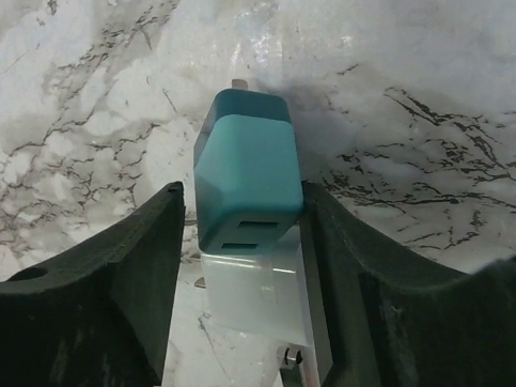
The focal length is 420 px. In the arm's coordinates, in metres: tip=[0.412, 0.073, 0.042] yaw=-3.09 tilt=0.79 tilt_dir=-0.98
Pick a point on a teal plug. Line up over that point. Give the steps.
Teal plug: at (247, 172)
Going straight down, the gripper lands at: (244, 192)
Offset right in the image ≈ 0.013 m
Offset up in the image ≈ 0.014 m
Image right, in the arm's axes = (cos(yaw), sin(yaw)) = (cos(-3.09), sin(-3.09)) = (-0.999, -0.052)
Image up, in the arm's axes = (-sin(yaw), cos(yaw)) = (0.052, -0.999)
Move = offset right × image right + offset up × image up = 0.013 × (-0.999, -0.052) + 0.014 × (0.052, -0.999) = (-0.012, -0.015) m
Goal = tip + move = (0.412, 0.073) + (-0.012, -0.015) = (0.400, 0.058) m
Distance to move = √((-0.012)² + (-0.015)²) = 0.019 m
Lined up before the move (within 0.02 m)? 0.019 < 0.02, so yes
